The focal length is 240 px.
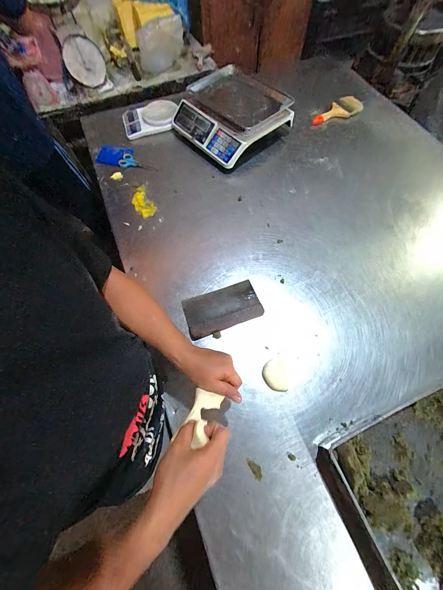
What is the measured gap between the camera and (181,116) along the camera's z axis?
91.7 cm

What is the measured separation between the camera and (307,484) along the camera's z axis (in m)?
0.483

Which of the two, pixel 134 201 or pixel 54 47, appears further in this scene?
pixel 54 47

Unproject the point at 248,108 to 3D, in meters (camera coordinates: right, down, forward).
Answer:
(0.092, -0.632, 0.816)

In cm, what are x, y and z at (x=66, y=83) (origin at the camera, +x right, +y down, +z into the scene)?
(-82.5, -112.6, 128.4)

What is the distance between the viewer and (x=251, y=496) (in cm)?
47.3

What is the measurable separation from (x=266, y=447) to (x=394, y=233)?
0.689m

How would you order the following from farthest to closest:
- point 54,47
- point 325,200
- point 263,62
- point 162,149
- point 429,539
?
point 263,62, point 54,47, point 162,149, point 325,200, point 429,539

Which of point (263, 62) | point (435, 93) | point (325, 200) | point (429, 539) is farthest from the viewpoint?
point (263, 62)

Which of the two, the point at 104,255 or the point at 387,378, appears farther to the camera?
the point at 104,255

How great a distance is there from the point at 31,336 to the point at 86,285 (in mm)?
179

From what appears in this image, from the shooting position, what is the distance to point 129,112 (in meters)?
0.992

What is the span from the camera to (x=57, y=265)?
68.8 cm

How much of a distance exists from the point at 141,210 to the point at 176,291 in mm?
324

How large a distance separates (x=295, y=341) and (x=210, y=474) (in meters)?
0.370

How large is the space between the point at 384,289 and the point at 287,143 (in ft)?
2.104

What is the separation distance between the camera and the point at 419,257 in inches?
27.33

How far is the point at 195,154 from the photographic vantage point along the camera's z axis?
0.897 m

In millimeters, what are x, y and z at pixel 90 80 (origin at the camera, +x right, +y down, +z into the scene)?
(-688, -1125, 1266)

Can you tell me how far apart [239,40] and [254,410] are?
7.217 ft

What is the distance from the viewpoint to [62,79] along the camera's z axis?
1.280m

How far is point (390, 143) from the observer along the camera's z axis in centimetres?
84.2
